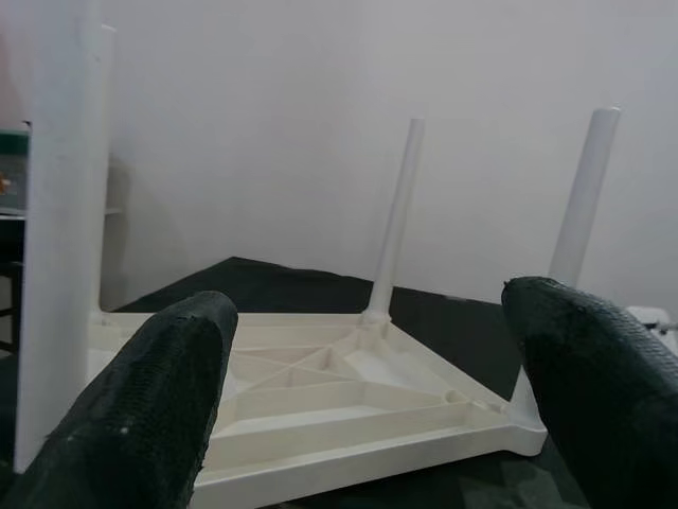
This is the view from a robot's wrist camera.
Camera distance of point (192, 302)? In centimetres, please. approximately 8.8 cm
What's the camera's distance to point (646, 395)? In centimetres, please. approximately 6.1 cm
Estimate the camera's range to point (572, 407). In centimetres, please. approximately 7.4 cm
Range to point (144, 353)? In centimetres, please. approximately 6.8 cm
